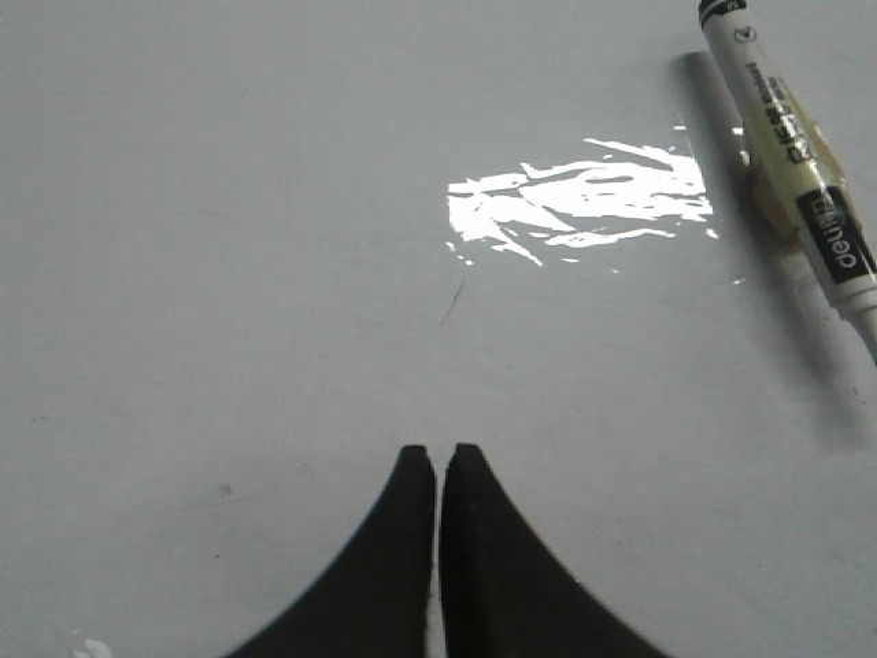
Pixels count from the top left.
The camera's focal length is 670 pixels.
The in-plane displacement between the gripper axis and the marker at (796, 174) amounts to 0.108 metres right and 0.036 metres up.
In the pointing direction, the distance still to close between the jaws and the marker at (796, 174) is 0.105 metres.
